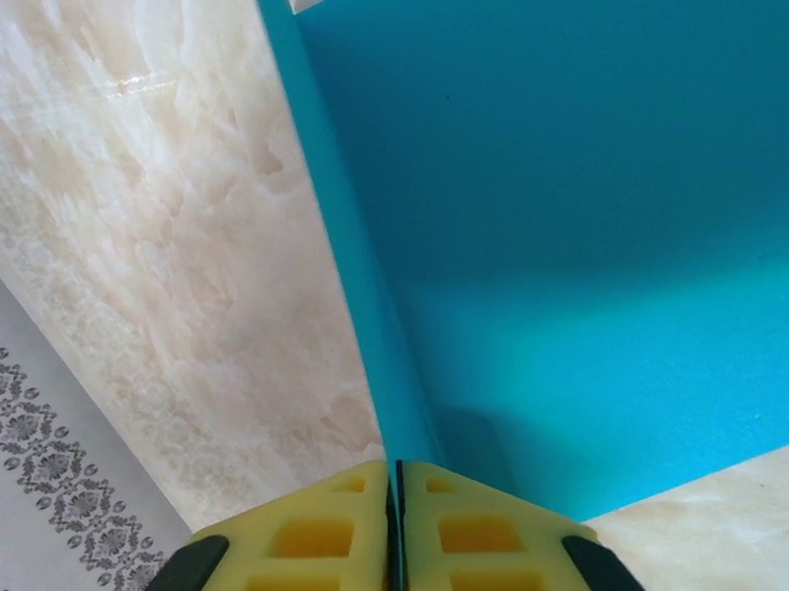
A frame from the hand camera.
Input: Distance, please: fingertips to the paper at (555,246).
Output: approximately 5.9 centimetres
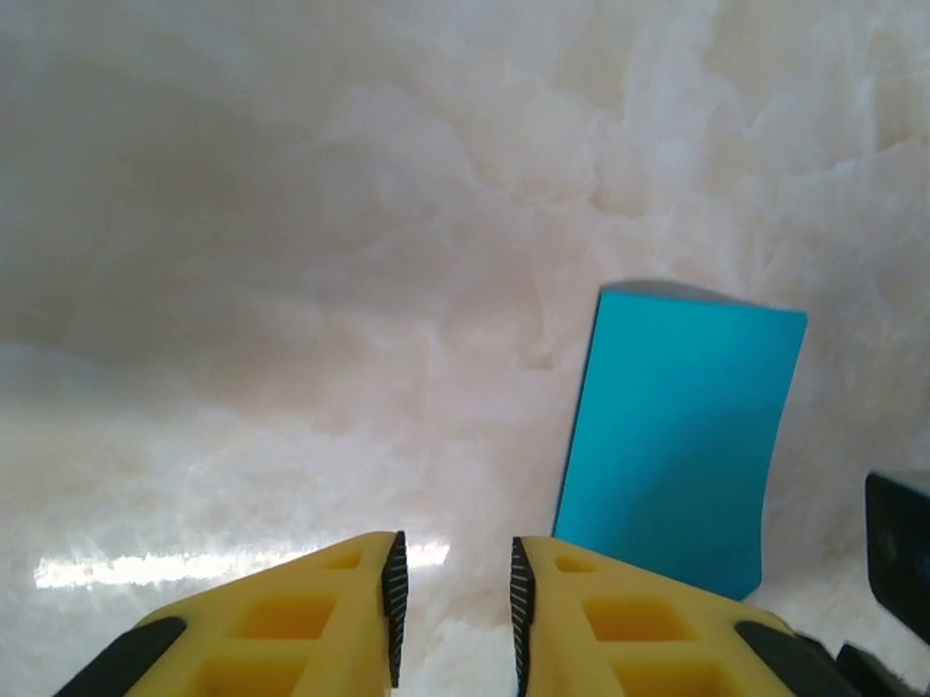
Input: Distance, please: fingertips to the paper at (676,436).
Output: approximately 11.4 centimetres
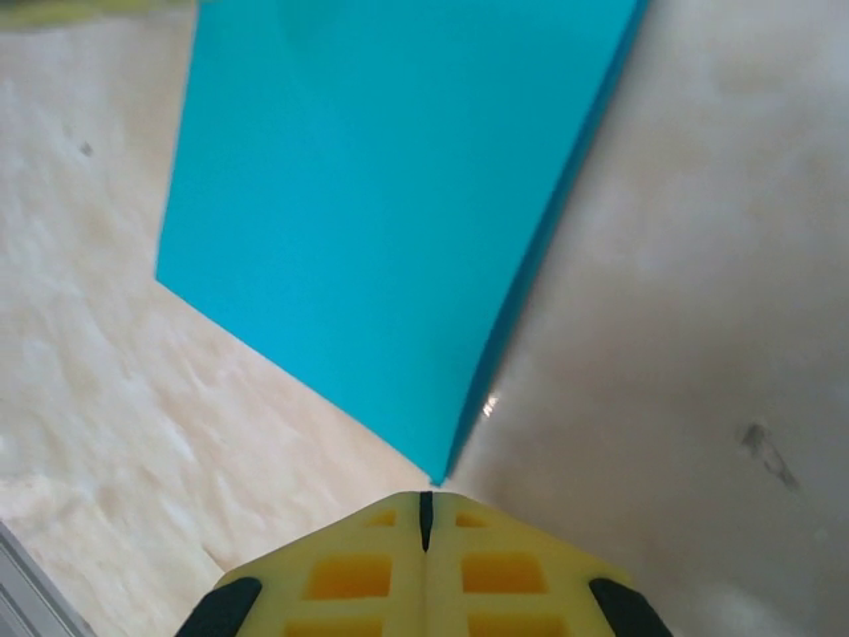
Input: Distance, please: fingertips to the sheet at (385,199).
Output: approximately 6.2 centimetres
